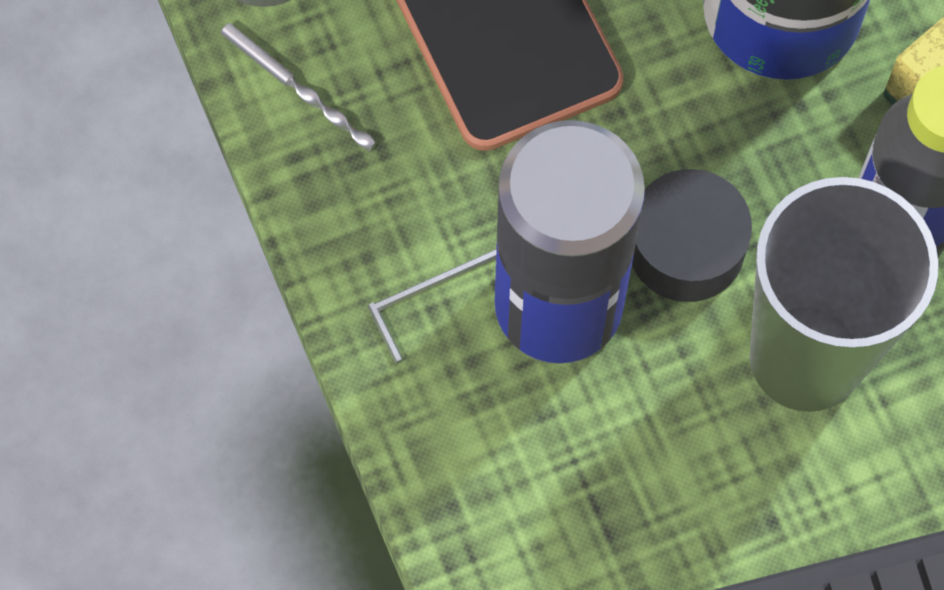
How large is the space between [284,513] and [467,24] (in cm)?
67.5

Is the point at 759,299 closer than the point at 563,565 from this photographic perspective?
Yes

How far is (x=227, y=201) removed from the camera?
172.0 cm

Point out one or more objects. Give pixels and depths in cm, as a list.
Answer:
- cap (691, 235): 98.4 cm

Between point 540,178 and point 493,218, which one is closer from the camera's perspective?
point 540,178

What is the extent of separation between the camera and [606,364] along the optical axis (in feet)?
3.255

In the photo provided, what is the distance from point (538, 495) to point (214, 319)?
2.456ft

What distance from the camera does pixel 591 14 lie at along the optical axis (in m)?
1.038

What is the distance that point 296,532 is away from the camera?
1.639 meters

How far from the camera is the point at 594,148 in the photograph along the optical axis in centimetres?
87.9

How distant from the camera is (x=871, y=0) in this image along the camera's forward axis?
104.9 centimetres

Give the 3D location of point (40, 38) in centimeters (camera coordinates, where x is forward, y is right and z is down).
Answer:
(176.3, -31.5, -18.7)

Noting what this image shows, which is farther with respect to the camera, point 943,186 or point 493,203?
point 493,203

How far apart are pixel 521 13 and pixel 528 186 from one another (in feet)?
0.598

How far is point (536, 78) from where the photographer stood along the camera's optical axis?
102.7cm

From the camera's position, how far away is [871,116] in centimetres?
103.0

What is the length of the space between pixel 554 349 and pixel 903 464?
14.9cm

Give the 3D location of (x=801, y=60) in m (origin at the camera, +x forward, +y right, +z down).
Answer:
(1.012, 0.138, -0.098)
